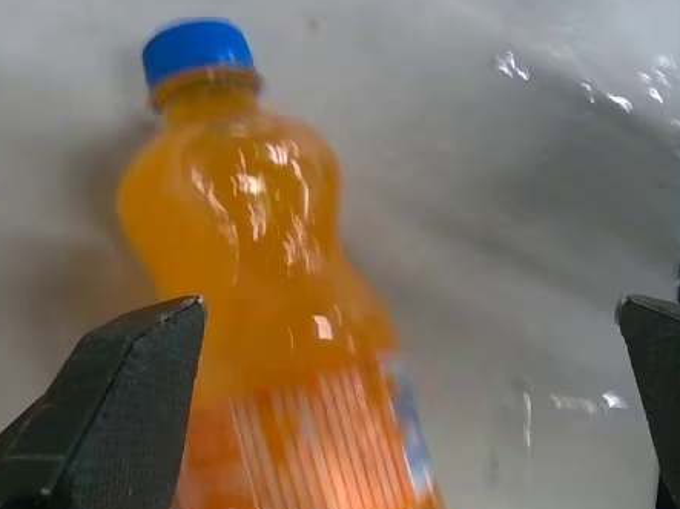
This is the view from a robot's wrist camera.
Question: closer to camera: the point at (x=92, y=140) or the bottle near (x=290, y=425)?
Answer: The bottle near (x=290, y=425).

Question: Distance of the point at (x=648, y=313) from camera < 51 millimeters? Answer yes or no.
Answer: No.

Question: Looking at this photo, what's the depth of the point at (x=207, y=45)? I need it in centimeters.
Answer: About 14.4 centimeters.

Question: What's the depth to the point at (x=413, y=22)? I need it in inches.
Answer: About 8.2 inches.

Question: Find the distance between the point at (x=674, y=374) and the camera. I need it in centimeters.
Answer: About 8.4 centimeters.

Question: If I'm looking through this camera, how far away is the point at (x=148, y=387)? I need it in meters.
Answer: About 0.076 meters.

